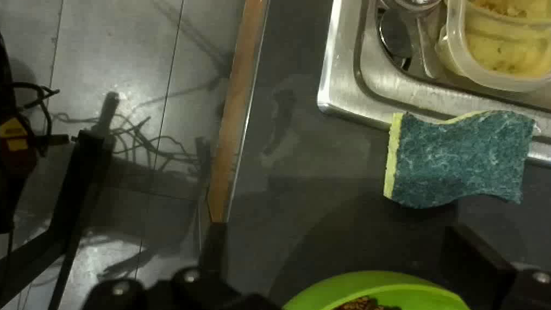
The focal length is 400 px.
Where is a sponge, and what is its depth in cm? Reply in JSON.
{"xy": [458, 157], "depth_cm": 30.2}
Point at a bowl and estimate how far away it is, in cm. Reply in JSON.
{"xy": [360, 284], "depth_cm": 24.5}
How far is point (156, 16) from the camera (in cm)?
106.7
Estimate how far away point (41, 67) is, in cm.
103.7
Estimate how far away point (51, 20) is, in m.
1.026
